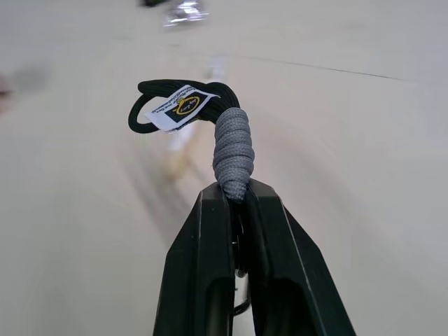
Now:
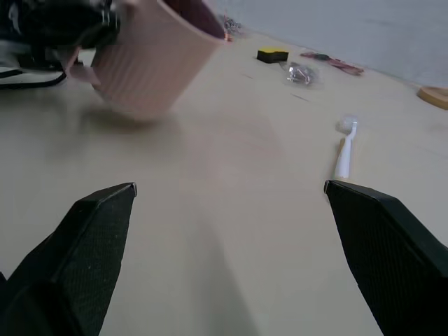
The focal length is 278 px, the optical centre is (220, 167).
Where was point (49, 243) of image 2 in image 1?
on the gripper
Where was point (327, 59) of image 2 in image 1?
out of view
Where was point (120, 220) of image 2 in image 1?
on the gripper
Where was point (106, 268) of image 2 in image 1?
on the gripper
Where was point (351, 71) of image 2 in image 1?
out of view
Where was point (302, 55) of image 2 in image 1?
out of view
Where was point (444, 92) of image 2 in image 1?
out of view
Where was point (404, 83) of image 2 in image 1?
out of view
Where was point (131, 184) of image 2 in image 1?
on the gripper
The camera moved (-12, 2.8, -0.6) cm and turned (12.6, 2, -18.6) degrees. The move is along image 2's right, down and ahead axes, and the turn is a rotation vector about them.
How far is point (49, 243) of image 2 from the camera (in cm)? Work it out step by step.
Same point in image 1: it moves with the camera, so can't triangulate
Depth by eye ≈ 6.2 cm
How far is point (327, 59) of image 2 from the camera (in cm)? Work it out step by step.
Same point in image 1: out of view, so can't triangulate
Depth by eye ≈ 70.5 cm
